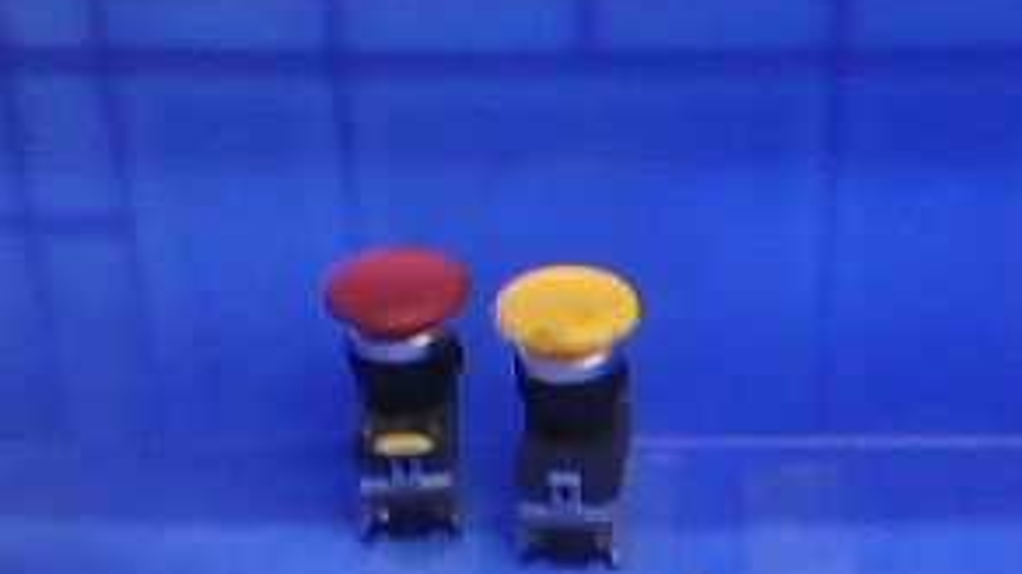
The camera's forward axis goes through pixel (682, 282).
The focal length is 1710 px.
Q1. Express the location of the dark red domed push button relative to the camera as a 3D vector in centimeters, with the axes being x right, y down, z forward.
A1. -7.4, 0.3, 43.9

